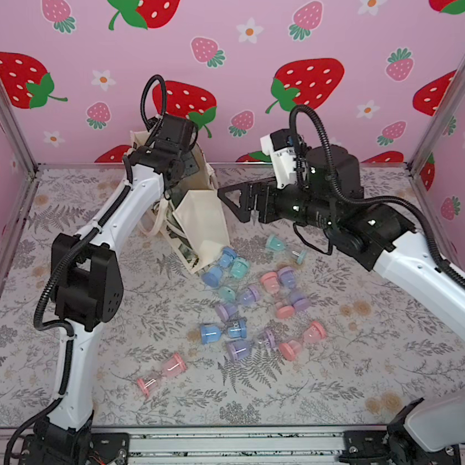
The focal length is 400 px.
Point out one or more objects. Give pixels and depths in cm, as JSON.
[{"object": "blue hourglass near bag", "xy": [227, 256], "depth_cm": 101.0}, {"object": "teal hourglass", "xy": [300, 258], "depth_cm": 99.6}, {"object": "lilac hourglass", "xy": [238, 350], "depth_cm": 84.7}]
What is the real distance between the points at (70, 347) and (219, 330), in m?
0.380
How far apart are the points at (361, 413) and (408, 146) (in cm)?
78.6
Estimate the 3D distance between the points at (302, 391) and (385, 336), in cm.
23.4
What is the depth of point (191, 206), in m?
0.880
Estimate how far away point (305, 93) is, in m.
1.085
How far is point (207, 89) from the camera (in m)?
1.072
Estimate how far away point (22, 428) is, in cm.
67.0
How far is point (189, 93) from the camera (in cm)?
108.9
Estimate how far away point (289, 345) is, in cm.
85.2
